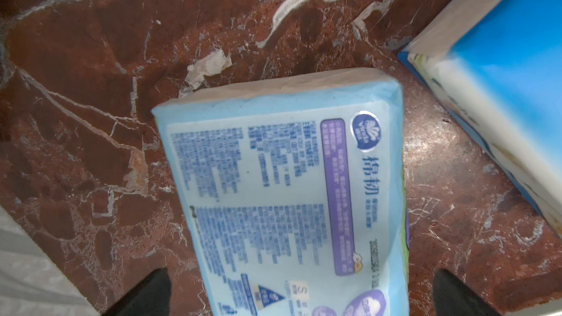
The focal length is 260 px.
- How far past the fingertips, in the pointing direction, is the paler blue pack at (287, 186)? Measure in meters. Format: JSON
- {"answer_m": 0.020}
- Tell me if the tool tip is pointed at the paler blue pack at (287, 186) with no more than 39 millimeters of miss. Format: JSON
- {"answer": true}
